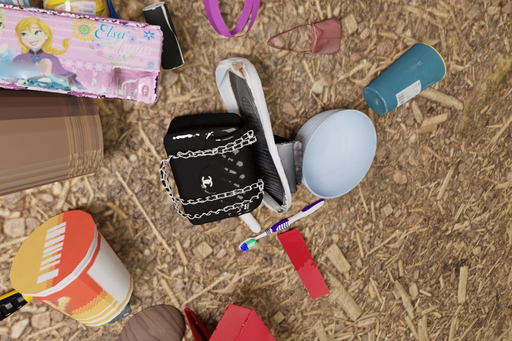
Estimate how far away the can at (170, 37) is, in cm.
56.4
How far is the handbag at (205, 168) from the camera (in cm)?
60.7
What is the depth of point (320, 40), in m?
0.65
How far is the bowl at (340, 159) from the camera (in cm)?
72.7
